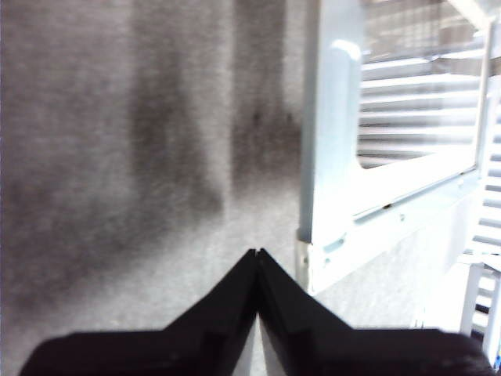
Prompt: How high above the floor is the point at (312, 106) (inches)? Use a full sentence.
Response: Measured up from the floor, the point at (312, 106) is at 1.6 inches.

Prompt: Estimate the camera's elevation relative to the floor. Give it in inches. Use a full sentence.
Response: The lens's height over the floor is 4.2 inches.

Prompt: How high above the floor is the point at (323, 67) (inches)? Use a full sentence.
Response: Relative to the floor, the height of the point at (323, 67) is 1.7 inches.

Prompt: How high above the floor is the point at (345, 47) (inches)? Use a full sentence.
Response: Relative to the floor, the height of the point at (345, 47) is 1.7 inches.

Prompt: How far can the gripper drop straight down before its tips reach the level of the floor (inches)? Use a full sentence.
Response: To bring its tips level with the floor, the hand must descend 1.3 inches.

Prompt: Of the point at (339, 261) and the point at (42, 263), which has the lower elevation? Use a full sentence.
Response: Of the point at (339, 261) and the point at (42, 263), the point at (42, 263) is lower.

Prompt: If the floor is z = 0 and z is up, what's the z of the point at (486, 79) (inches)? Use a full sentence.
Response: Measured up from the floor, the point at (486, 79) is at 1.6 inches.

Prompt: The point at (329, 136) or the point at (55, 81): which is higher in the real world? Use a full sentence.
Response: The one that's higher is the point at (329, 136).

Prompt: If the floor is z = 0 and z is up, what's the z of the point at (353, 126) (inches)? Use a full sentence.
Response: Relative to the floor, the height of the point at (353, 126) is 1.7 inches.

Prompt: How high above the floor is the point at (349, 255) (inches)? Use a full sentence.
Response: Relative to the floor, the height of the point at (349, 255) is 1.9 inches.

